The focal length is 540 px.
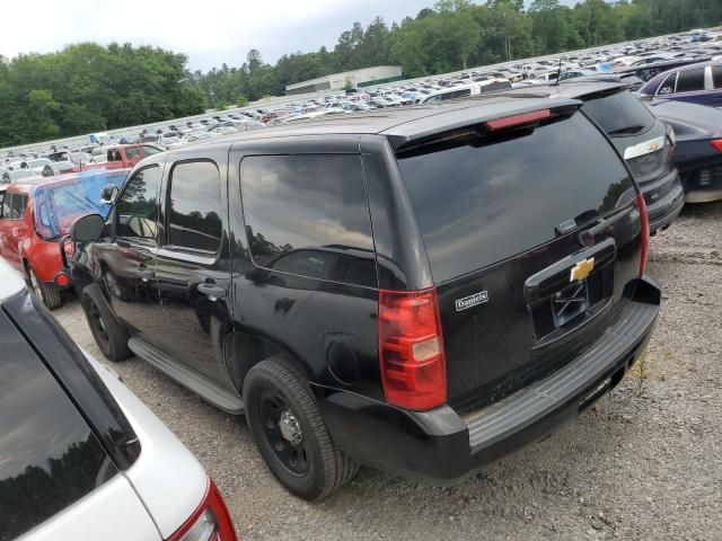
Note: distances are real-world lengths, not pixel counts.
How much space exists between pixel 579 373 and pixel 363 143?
1466 millimetres

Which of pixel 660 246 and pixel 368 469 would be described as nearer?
pixel 368 469

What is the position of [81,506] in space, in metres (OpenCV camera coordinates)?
(-0.66, 0.56, 1.29)

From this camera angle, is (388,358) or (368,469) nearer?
(388,358)

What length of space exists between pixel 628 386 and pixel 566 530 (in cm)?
136

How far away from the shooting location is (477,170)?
234 centimetres

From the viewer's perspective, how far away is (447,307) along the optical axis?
2.11 metres

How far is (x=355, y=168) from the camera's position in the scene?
2270 mm

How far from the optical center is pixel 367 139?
225 cm

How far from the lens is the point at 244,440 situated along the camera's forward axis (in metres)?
3.52

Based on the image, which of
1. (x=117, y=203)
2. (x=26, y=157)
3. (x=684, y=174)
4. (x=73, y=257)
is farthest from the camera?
(x=26, y=157)

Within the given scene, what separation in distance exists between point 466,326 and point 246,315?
3.85 feet

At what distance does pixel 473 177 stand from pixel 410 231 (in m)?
0.44

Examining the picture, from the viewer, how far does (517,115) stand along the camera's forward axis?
2.47 m

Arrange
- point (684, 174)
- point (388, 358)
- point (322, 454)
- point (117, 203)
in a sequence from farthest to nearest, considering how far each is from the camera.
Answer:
1. point (684, 174)
2. point (117, 203)
3. point (322, 454)
4. point (388, 358)

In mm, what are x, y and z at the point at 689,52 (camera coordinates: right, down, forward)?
(19712, -13085, 32562)

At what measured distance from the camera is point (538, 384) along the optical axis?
248 cm

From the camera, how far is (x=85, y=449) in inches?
53.7

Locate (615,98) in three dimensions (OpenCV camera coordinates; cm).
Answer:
(250, -169, 533)

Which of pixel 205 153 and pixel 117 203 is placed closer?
pixel 205 153

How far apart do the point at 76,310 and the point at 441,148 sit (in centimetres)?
623

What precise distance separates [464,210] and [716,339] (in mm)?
2700

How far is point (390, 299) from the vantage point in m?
2.09
